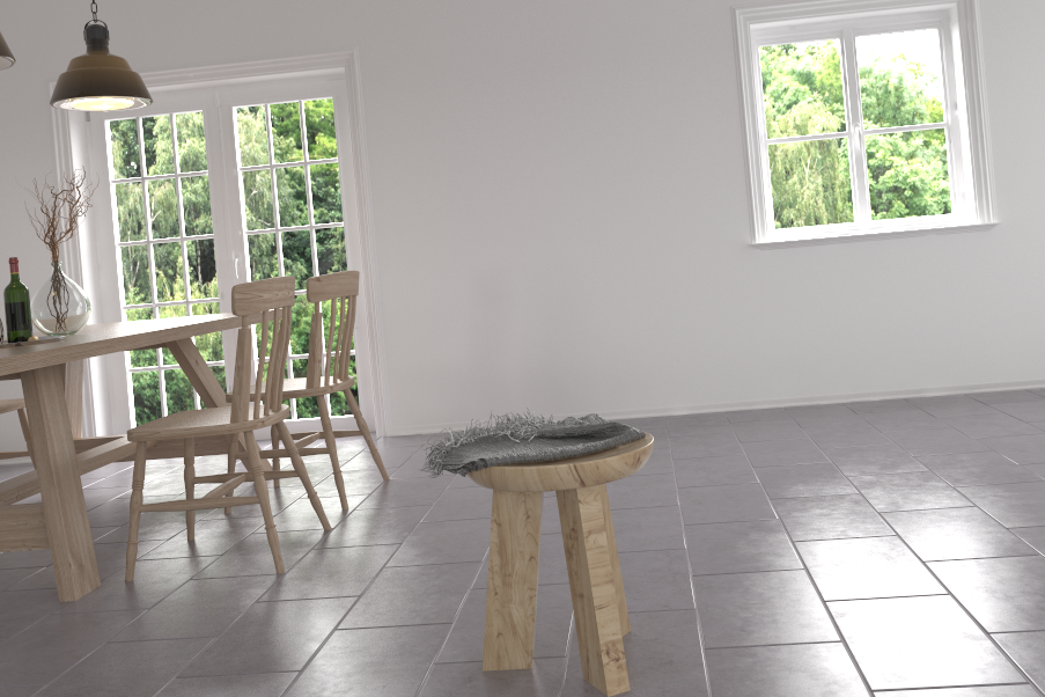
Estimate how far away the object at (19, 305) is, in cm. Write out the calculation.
Opposite edges: (14, 256), (20, 341)
Actual span ≈ 29.8 cm
Span in pixels = √((20 − 14)² + (341 − 256)²) = 85 px
Focal length ≈ 1030 px
Distance from the camera = focal length × actual span / span in pixels = 1030 × 29.8 / 85 = 361.1 cm
